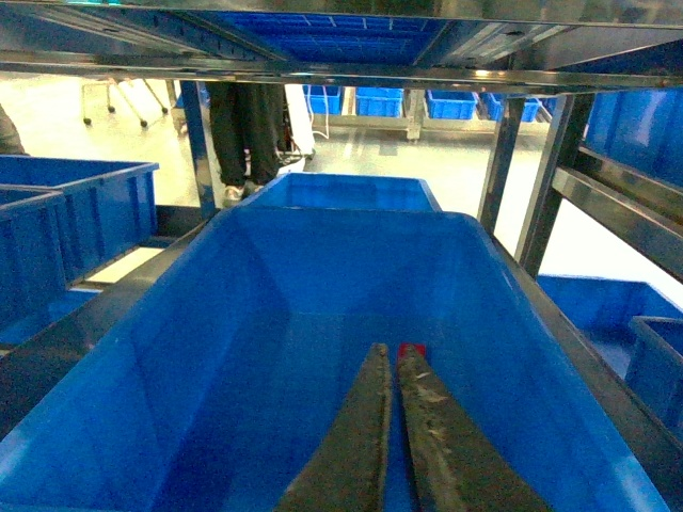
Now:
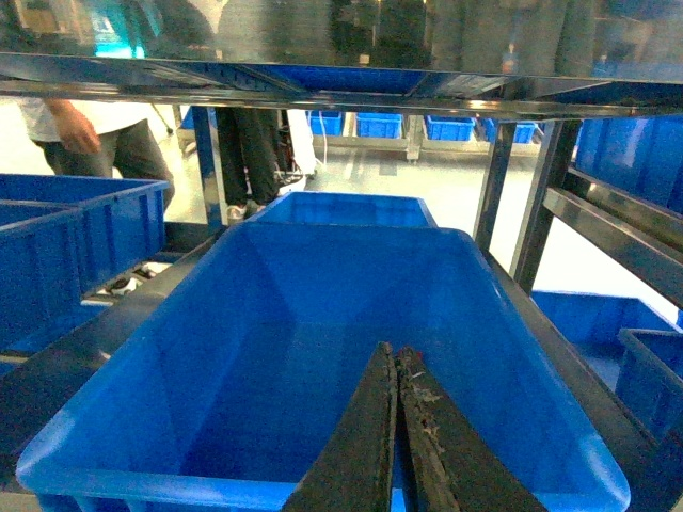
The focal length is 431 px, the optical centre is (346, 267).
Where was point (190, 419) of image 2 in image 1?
[176, 422]
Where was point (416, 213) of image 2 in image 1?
[419, 196]
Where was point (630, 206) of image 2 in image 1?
[645, 186]
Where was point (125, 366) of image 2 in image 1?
[94, 372]
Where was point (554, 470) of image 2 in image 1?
[578, 490]
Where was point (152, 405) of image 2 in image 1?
[128, 412]
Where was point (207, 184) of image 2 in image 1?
[199, 165]
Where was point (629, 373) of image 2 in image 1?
[640, 363]
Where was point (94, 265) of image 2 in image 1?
[80, 251]
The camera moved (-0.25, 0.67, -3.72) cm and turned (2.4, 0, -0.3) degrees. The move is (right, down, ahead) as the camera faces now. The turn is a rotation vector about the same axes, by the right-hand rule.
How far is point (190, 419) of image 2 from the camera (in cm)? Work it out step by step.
In image 1: (176, 422)
Lens distortion: small
With the camera's turn undone = (176, 422) rotated by (-2.4, 0, 0.3) degrees = (172, 442)
Shift in y = 442 − 419 = 23 px
Pixels from centre = 442 − 267 = 175 px
Depth = (focal length × move down − pixels from centre × move ahead) ÷ shift = (431 × 0.67 − 175 × (-3.72)) ÷ 23 = (288.77 − (-651)) ÷ 23 = 939.77 ÷ 23 = 40.9 cm
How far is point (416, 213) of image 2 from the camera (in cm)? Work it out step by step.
In image 1: (419, 196)
Lens distortion: small
With the camera's turn undone = (419, 196) rotated by (-2.4, 0, 0.3) degrees = (419, 215)
Shift in x = 419 − 416 = 3 px, too small to triangulate
Depth ≈ 99.0 cm
